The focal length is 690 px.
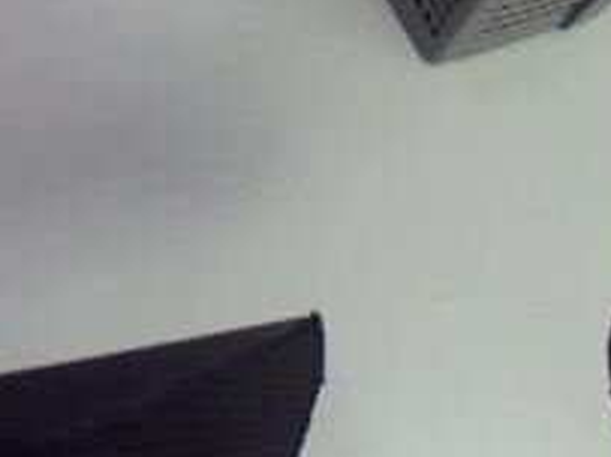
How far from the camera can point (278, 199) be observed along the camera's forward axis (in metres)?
0.237

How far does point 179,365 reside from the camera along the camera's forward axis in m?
0.084

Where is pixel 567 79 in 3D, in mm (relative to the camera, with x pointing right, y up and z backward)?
(108, 62, -264)

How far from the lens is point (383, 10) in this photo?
0.259 m

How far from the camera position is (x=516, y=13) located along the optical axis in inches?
8.95

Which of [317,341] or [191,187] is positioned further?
[191,187]

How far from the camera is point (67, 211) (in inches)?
8.91

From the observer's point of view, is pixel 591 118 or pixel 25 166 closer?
pixel 25 166

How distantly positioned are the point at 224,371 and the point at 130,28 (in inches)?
7.48

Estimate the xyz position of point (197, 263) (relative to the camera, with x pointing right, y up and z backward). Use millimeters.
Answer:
(-37, -12, -228)

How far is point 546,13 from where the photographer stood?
23.9cm

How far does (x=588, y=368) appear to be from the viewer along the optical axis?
237 millimetres

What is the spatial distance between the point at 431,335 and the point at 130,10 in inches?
6.39

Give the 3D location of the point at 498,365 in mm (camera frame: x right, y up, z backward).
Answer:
(67, -50, -233)

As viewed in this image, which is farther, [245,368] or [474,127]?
[474,127]

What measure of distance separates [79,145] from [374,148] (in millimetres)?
107

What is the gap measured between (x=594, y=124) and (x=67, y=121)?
20.6 cm

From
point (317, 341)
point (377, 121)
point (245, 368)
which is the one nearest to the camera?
point (245, 368)

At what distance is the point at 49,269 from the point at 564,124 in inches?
7.98

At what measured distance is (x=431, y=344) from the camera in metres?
0.232

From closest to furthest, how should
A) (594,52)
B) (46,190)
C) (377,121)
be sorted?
(46,190) < (377,121) < (594,52)

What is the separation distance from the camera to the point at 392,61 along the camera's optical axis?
255 millimetres

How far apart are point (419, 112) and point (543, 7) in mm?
61
